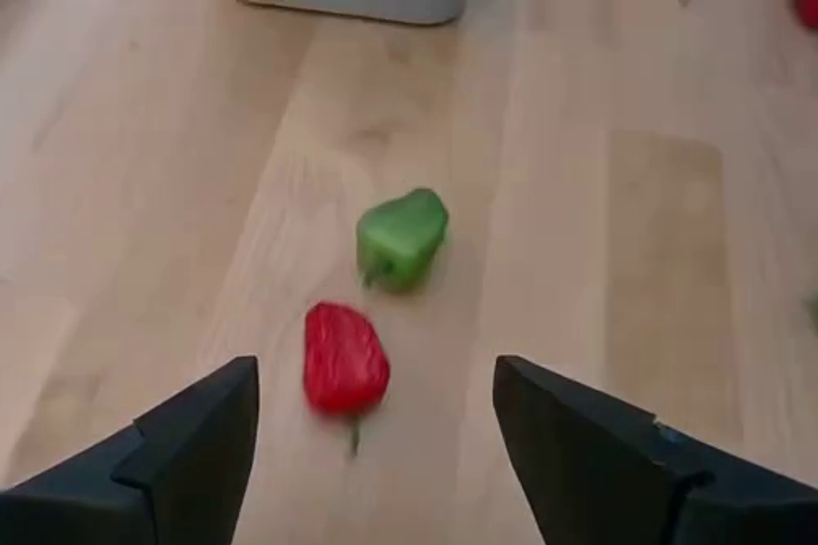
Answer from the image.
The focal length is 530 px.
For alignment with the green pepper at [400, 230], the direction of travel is right.
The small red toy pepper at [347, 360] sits 15.9cm from the camera.
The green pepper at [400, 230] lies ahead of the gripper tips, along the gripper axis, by 7.9cm.
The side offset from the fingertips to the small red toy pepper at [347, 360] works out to 0.6cm to the left.
